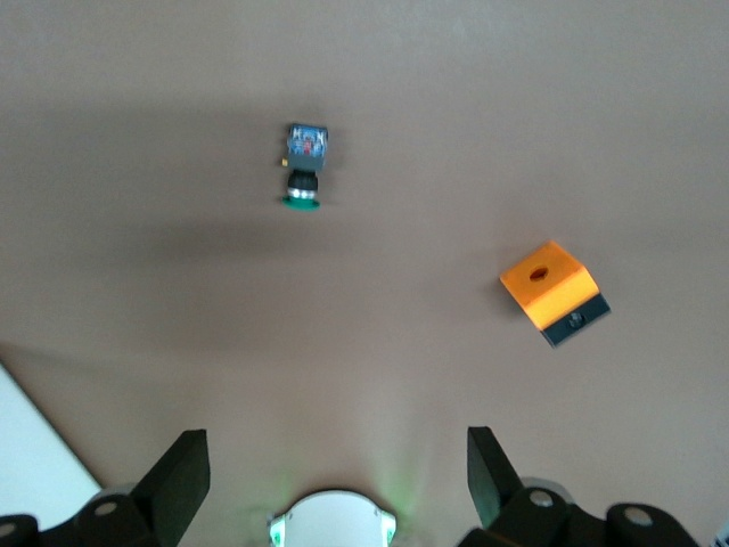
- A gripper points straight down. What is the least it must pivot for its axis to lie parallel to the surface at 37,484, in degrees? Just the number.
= 4
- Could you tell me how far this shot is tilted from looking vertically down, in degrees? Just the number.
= 26
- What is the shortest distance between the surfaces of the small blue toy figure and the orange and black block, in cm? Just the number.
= 21.8
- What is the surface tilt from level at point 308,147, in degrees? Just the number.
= 7
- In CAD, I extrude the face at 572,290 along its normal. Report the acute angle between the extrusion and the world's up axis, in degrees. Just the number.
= 4
